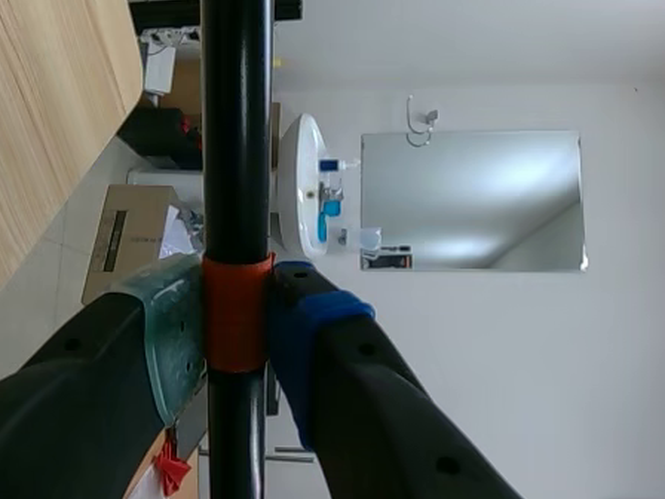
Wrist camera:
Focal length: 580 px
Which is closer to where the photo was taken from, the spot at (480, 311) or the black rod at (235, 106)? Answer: the black rod at (235, 106)
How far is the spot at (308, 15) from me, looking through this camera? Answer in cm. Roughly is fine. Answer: 205 cm
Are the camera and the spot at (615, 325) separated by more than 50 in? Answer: yes
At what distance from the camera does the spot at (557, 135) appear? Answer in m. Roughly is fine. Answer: 2.45 m
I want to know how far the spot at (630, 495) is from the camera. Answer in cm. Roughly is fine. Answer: 222 cm
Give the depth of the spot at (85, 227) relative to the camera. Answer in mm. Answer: 1949 mm
